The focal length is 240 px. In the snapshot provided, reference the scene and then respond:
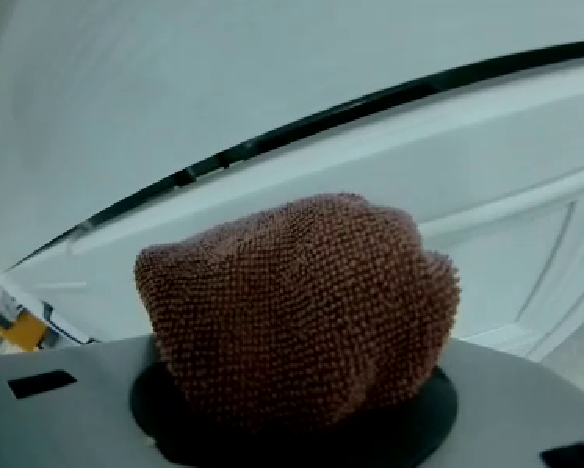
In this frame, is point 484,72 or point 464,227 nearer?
point 484,72

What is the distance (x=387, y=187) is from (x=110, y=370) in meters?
0.09

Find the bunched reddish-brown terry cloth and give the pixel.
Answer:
(295, 307)

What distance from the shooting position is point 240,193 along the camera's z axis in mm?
62

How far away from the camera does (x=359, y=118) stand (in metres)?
0.05

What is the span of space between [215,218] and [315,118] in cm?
4.1

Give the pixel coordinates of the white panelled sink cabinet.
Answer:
(457, 166)

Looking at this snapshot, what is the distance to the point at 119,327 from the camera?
166mm

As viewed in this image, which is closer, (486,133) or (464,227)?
(486,133)

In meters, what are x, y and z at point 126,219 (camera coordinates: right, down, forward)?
(-0.062, -0.004, 0.078)

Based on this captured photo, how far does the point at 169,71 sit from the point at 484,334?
0.22 meters

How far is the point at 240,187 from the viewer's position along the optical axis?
0.200 feet

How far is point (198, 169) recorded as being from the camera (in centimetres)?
6.2

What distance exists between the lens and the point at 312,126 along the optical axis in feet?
0.16

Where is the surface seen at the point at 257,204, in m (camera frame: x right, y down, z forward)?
(-0.009, -0.008, 0.064)

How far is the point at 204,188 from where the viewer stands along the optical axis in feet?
0.21

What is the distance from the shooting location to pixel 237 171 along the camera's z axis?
6.0 centimetres
